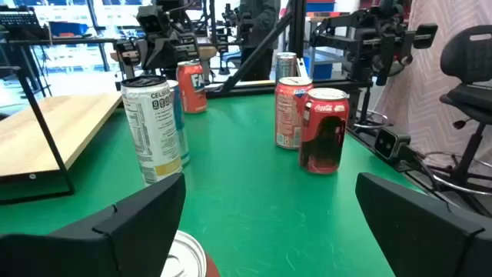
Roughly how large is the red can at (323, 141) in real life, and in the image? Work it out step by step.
True span ≈ 12.9 cm
Endpoints: (320, 173), (328, 88)
Apparent span = √((328 − 320)² + (173 − 88)²) = 85 px
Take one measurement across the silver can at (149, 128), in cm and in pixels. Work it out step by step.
True span ≈ 5.2 cm
Endpoints: (132, 133), (174, 123)
Apparent span = √((174 − 132)² + (133 − 123)²) = 43 px
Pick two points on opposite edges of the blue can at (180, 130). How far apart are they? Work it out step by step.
True span ≈ 13.6 cm
Endpoints: (172, 80), (186, 162)
Apparent span = √((186 − 172)² + (162 − 80)²) = 83 px
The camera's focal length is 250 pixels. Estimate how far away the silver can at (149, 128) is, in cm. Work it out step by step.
Distance from the camera = focal length × true span / apparent span = 250 × 5.2 / 43 = 30.2 cm
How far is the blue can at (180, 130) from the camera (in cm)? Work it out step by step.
Distance from the camera = focal length × true span / apparent span = 250 × 13.6 / 83 = 41.0 cm
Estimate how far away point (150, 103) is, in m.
0.292
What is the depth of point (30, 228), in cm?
29.7
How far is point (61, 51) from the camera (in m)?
3.055
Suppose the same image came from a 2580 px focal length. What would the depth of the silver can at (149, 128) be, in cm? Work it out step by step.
Distance from the camera = focal length × true span / apparent span = 2580 × 5.2 / 43 = 312.0 cm
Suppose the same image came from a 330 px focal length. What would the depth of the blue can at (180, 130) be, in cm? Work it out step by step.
Distance from the camera = focal length × true span / apparent span = 330 × 13.6 / 83 = 54.1 cm
